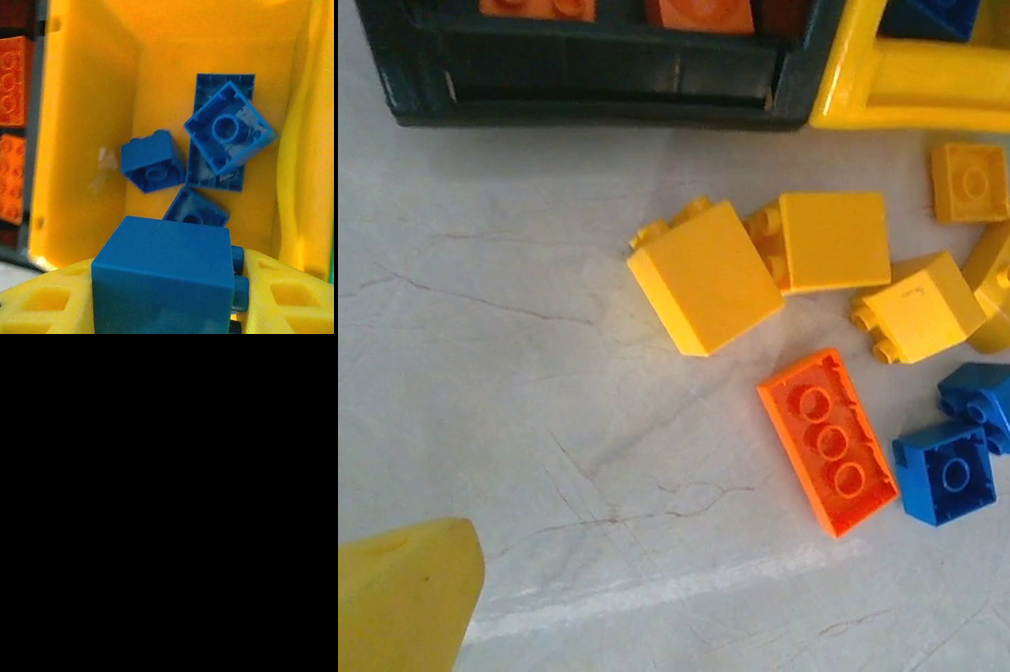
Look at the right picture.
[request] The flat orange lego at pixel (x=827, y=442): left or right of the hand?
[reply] The answer is right.
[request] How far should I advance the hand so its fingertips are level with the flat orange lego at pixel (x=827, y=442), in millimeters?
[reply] 101 millimeters forward.
